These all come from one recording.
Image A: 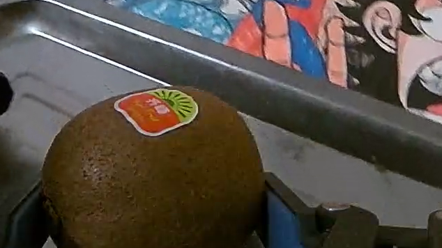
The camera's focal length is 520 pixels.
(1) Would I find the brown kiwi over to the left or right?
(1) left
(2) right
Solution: (1)
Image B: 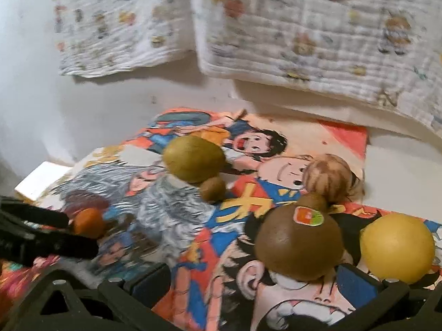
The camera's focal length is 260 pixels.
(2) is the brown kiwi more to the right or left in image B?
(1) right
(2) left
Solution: (1)
